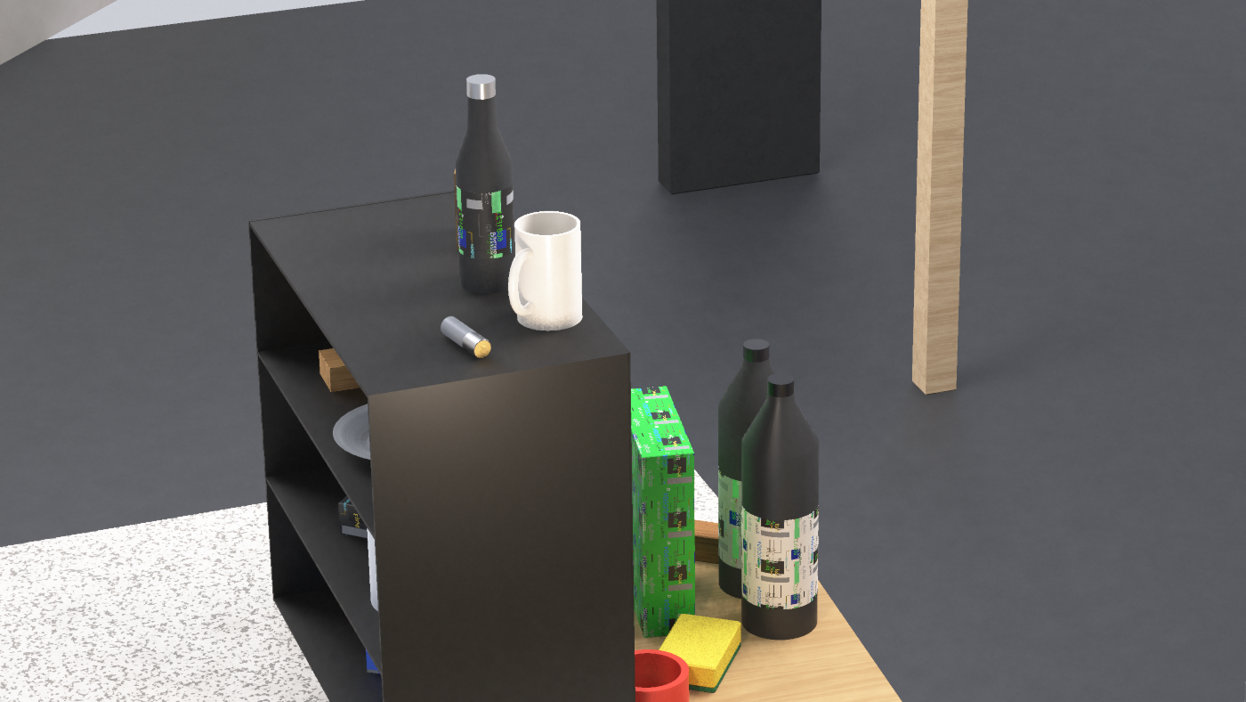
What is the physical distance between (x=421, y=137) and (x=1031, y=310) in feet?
5.214

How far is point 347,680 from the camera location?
12.451ft

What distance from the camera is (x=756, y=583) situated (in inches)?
151.76

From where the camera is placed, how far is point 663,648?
3.793 metres

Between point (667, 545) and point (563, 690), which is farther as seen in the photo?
point (667, 545)

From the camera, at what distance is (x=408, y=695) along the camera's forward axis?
11.506ft

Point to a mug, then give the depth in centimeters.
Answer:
(546, 271), 346.3 centimeters

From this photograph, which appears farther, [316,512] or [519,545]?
[316,512]

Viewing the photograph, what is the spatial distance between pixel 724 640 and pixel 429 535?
0.502 m

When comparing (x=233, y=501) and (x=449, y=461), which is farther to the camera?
(x=233, y=501)

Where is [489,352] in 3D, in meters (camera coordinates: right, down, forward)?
(-0.137, 0.001, 3.432)

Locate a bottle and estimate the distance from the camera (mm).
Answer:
(780, 518), 3808 mm

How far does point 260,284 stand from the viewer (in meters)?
3.807

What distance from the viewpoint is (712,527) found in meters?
4.053

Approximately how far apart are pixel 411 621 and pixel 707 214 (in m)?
3.637

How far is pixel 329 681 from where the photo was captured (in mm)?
3792

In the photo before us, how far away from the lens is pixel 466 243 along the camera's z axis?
11.695 feet

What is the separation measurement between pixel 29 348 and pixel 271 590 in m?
2.592

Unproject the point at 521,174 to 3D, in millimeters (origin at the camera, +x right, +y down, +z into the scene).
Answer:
(-218, -381, 7266)
